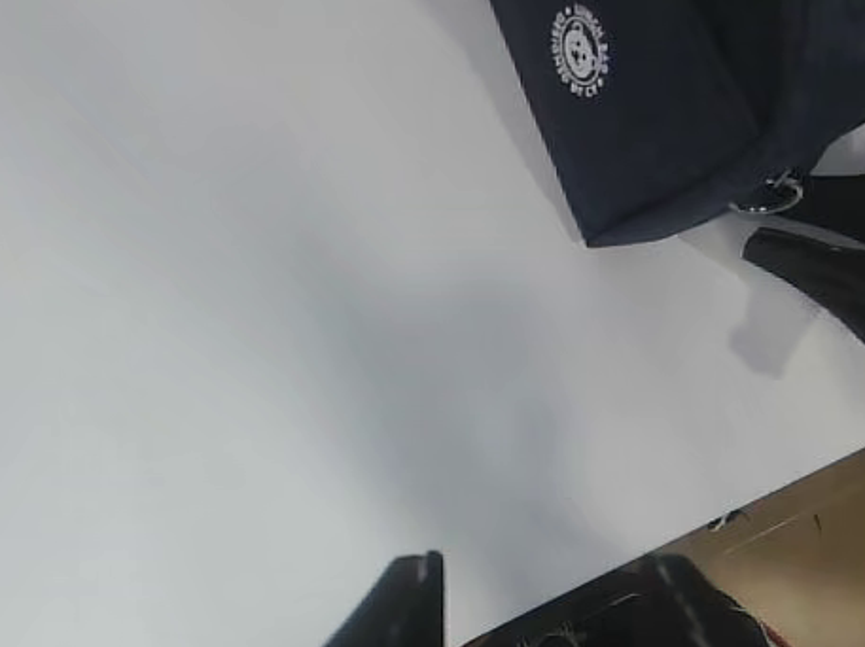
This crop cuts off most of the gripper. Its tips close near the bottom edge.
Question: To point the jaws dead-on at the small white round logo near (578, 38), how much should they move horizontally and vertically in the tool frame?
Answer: Right: 1.7 centimeters / up: 6.5 centimeters.

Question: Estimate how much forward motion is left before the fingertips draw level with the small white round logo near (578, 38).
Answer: 29.9 centimeters.

